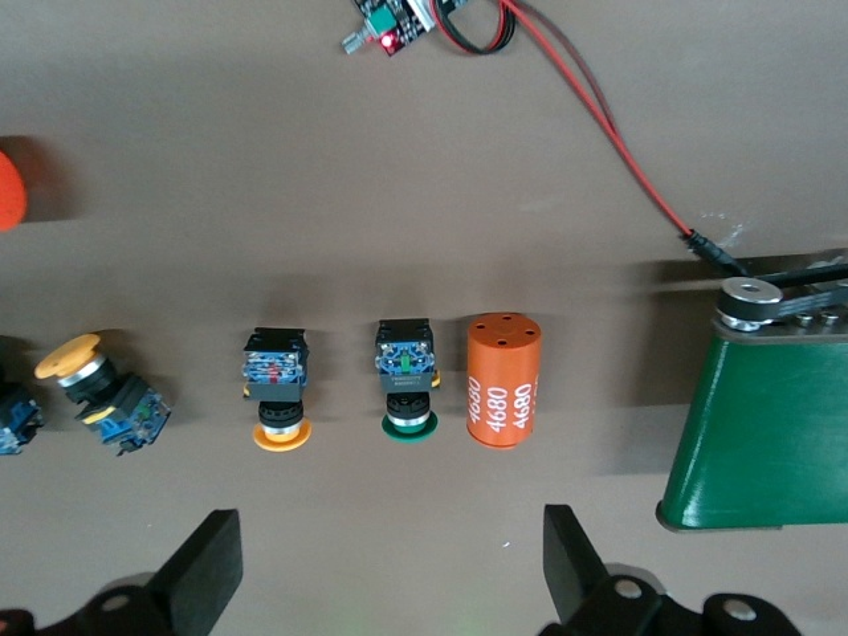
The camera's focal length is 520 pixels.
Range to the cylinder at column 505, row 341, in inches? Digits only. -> 12.0
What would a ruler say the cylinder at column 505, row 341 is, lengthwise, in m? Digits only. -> 0.088
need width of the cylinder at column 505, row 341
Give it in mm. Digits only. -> 43
